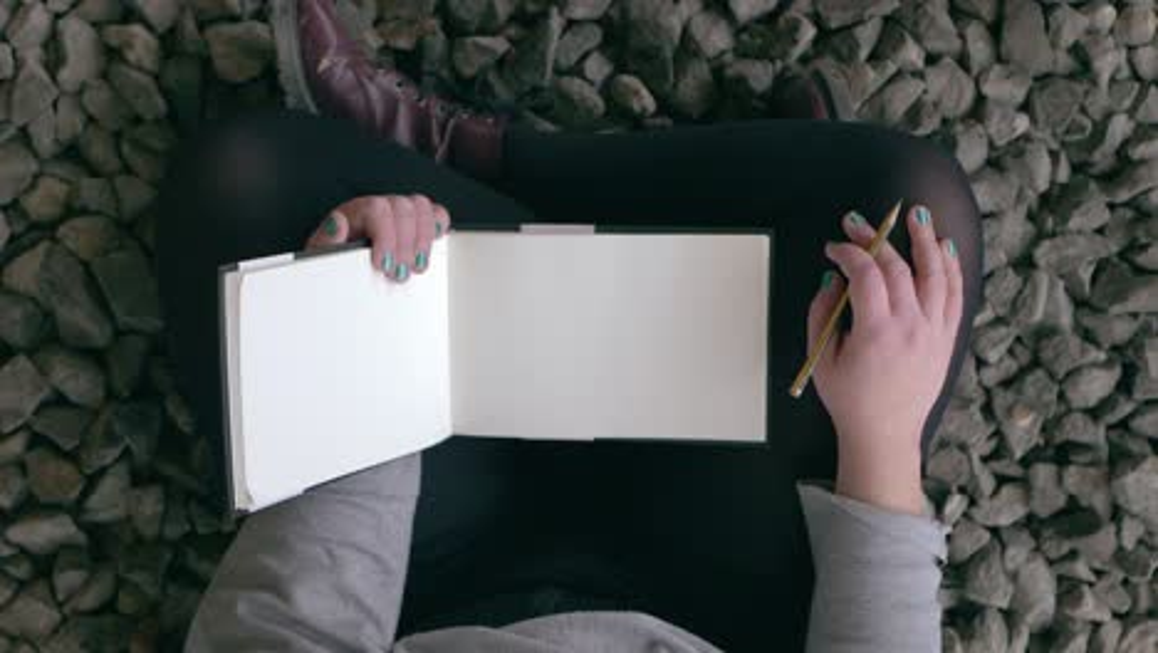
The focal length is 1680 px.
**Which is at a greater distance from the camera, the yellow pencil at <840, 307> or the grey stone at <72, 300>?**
the grey stone

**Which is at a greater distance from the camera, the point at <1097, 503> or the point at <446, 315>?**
the point at <1097, 503>

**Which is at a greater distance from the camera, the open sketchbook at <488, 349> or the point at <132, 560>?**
the point at <132, 560>

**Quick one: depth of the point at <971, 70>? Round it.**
1.3 m

